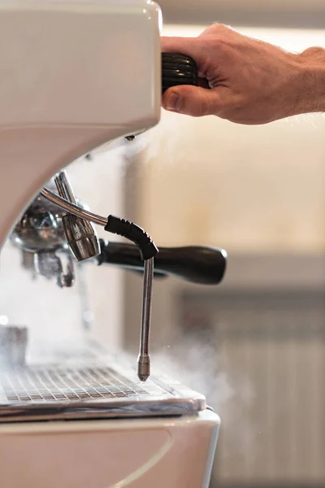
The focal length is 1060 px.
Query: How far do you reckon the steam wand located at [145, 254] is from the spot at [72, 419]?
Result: 182 mm
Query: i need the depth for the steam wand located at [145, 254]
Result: 1051 mm
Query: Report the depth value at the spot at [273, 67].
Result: 1067 mm
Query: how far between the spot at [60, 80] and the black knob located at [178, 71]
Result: 130 mm
